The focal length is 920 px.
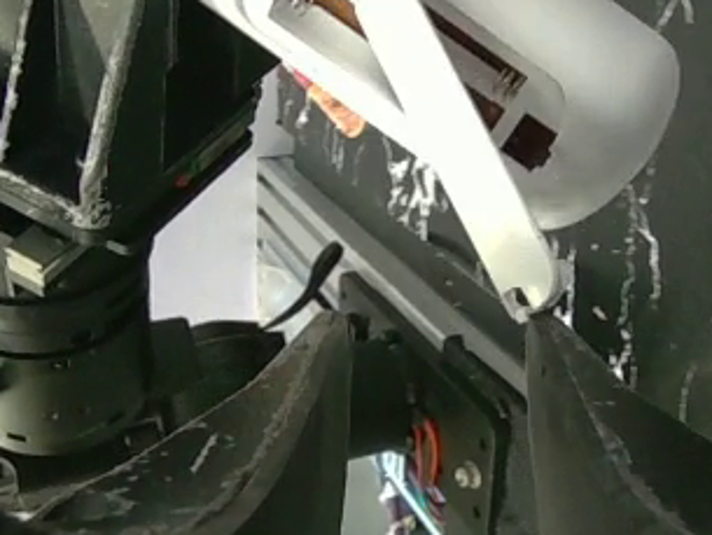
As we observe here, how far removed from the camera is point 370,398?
1.587 feet

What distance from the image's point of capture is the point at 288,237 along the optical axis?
2.355 feet

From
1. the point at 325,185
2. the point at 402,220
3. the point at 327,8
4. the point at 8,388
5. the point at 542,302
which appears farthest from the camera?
the point at 325,185

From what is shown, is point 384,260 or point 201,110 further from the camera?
point 384,260

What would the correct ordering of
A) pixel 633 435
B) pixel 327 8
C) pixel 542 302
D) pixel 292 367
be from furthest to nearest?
pixel 327 8, pixel 542 302, pixel 292 367, pixel 633 435

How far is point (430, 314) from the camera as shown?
1.640 feet

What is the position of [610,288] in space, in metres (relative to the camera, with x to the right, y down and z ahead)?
(0.098, 0.008, 0.346)

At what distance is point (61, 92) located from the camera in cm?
18.7

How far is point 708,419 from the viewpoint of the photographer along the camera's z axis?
304 millimetres

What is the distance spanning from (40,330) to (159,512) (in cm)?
18.3

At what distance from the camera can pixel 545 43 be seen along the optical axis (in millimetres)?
144

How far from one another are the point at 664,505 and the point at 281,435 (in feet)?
0.13

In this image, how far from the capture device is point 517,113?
0.15m

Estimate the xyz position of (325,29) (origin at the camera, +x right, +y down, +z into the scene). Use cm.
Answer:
(-0.5, -4.3, 16.5)

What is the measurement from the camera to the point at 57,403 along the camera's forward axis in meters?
0.27

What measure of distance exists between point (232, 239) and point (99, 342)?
1.759 ft

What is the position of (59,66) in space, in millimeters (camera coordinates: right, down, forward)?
(-57, -39, 183)

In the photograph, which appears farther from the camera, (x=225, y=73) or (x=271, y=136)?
(x=271, y=136)

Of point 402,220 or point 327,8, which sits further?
point 402,220

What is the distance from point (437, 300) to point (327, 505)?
381 mm

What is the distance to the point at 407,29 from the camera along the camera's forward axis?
0.482 feet

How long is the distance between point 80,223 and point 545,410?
0.340 ft

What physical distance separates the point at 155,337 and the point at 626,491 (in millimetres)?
237
